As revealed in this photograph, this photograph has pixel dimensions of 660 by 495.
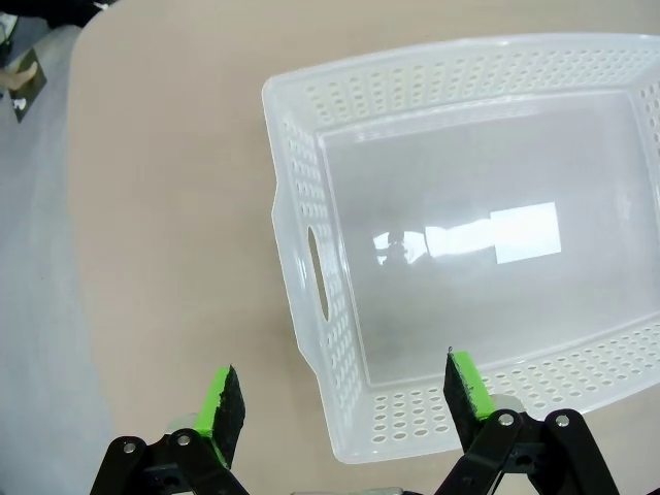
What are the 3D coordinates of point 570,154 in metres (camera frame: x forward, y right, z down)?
(0.224, 0.174, -0.071)

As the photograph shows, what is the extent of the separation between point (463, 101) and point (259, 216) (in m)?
0.165

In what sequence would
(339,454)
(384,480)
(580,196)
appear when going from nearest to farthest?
(339,454)
(580,196)
(384,480)

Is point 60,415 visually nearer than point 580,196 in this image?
No

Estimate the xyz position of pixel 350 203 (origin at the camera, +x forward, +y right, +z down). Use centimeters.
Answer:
(25.2, 1.4, -3.3)

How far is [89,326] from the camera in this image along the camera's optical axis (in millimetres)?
296

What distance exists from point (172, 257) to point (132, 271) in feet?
0.146

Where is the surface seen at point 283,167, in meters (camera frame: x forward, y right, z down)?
(0.182, -0.023, -0.043)

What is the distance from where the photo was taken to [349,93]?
0.202m

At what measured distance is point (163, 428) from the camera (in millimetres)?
290

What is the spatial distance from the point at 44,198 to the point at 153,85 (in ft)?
3.655

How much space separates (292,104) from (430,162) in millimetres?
102

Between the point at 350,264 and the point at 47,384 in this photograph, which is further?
the point at 47,384

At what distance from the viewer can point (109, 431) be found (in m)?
1.028

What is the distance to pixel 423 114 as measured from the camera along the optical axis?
0.239 meters

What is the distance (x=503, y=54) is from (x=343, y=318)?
0.192 m

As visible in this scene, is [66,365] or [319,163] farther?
[66,365]

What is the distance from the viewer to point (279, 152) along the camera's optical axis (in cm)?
18.1

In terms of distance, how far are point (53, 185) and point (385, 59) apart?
50.18 inches

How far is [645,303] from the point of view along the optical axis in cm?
21.9

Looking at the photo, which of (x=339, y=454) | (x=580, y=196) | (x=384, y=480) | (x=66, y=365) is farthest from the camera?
(x=66, y=365)

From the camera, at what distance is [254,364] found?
0.888ft

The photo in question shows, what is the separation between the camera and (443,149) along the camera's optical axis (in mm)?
239
